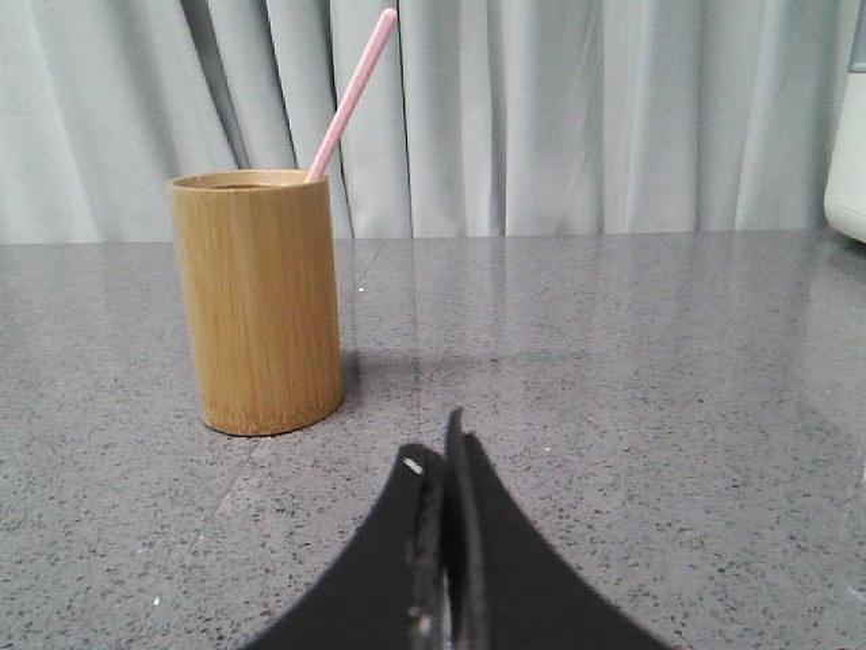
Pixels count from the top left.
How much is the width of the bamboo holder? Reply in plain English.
Measured across, the bamboo holder comes to 7.5 cm.
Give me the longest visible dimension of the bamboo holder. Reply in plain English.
The estimate for the length of the bamboo holder is 15.0 cm.
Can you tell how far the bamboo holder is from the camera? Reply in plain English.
The range from the camera to the bamboo holder is 33.1 cm.
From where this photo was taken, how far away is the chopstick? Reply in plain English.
The distance from the camera to the chopstick is 33.6 cm.
